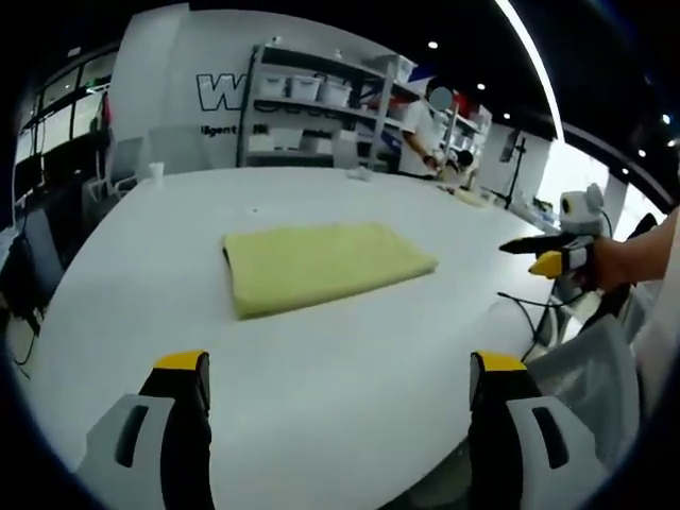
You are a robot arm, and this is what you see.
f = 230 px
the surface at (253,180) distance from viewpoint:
0.78 meters.
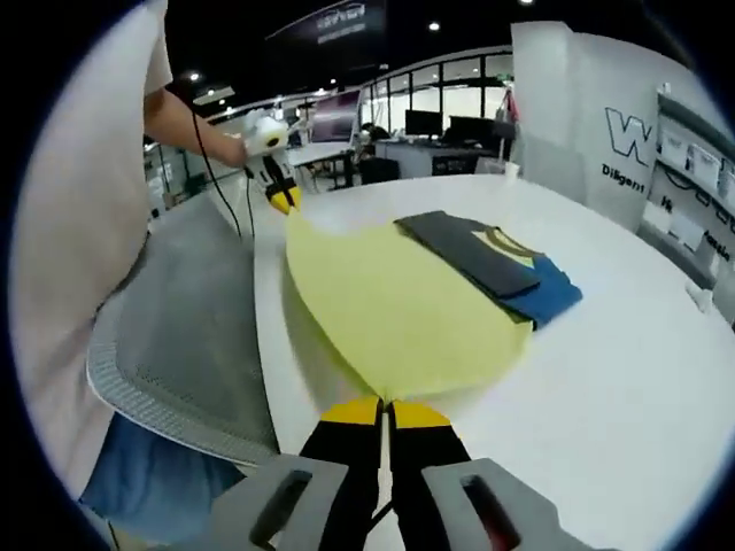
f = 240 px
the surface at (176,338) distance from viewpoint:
0.15 meters.
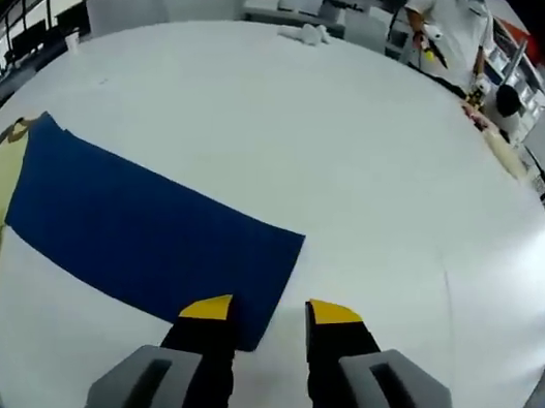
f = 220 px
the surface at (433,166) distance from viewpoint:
0.25 meters.
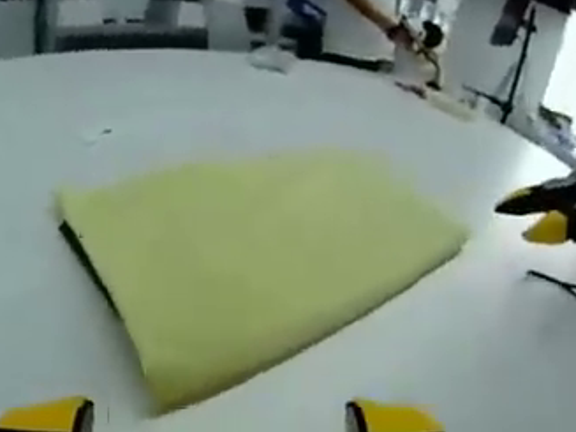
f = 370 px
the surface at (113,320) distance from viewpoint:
0.20 meters.
